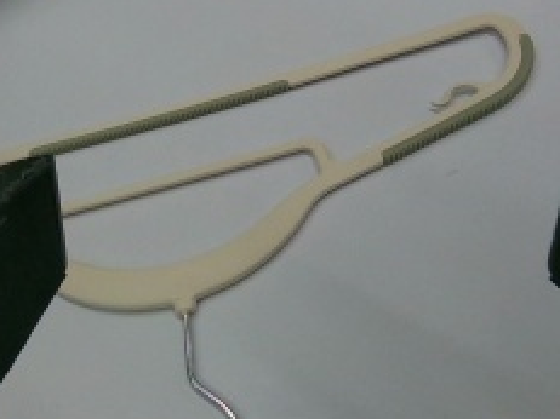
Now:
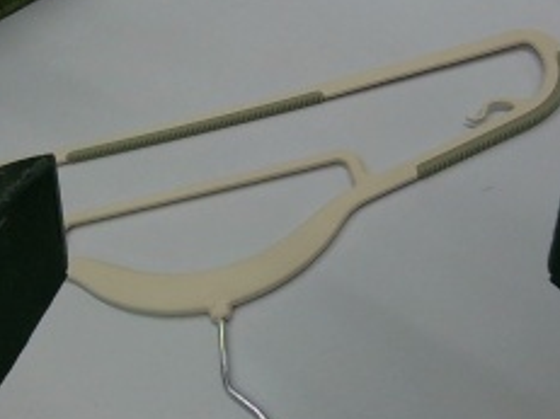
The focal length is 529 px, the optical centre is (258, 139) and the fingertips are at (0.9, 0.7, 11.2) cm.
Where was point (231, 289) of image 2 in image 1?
[196, 282]
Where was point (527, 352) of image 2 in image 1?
[498, 335]
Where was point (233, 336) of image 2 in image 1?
[198, 329]
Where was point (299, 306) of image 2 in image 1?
[265, 296]
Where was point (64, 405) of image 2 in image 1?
[26, 407]
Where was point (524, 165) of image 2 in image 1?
[489, 148]
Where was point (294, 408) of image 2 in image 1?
[260, 399]
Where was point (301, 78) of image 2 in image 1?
[267, 67]
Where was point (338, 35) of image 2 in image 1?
[303, 23]
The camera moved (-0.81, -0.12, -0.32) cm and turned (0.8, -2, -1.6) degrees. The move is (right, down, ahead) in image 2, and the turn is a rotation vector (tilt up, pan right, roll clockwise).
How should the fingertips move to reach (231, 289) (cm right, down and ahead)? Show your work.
Same point in image 1: (196, 282)
Lens distortion: small
Corrected for the turn = (196, 282) rotated by (-0.8, 2, 1.6) degrees = (210, 288)
Disparity in x = 210 - 231 = -21 px
Pixels from centre = 210 - 258 = -48 px
Depth = (focal length · move right - pixels from centre · move ahead) / disparity = (529 · (-0.81) - (-48) · (-0.32)) / (-21) = (-428.49 - 15.36) / (-21) = -443.85 / (-21) = 21.1 cm
Right of the camera = (x - centre x) · depth / focal length = (231 - 258) · 21.1 / 529 = -1.1 cm
Down from the camera = (y - centre y) · depth / focal length = (289 - 139) · 21.1 / 529 = 6.0 cm
From the fingertips = (right, down, depth) - fingertips = (-1.1, 6.0, 21.1) - (0.9, 0.7, 11.2) = (-2.0, 5.3, 9.9) cm
Between the fingers? no
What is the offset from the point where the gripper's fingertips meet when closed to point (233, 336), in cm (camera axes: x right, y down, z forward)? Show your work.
Same point in image 1: (198, 329)
Lens distortion: small
Corrected for the turn = (198, 329) rotated by (-0.8, 2, 1.6) degrees = (211, 335)
Disparity in x = 211 - 233 = -22 px
Pixels from centre = 211 - 258 = -47 px
Depth = (focal length · move right - pixels from centre · move ahead) / disparity = (529 · (-0.81) - (-47) · (-0.32)) / (-22) = (-428.49 - 15.04) / (-22) = -443.53 / (-22) = 20.2 cm
Right of the camera = (x - centre x) · depth / focal length = (233 - 258) · 20.2 / 529 = -1.0 cm
Down from the camera = (y - centre y) · depth / focal length = (336 - 139) · 20.2 / 529 = 7.5 cm
From the fingertips = (right, down, depth) - fingertips = (-1.0, 7.5, 20.2) - (0.9, 0.7, 11.2) = (-1.9, 6.8, 9.0) cm
Between the fingers? no
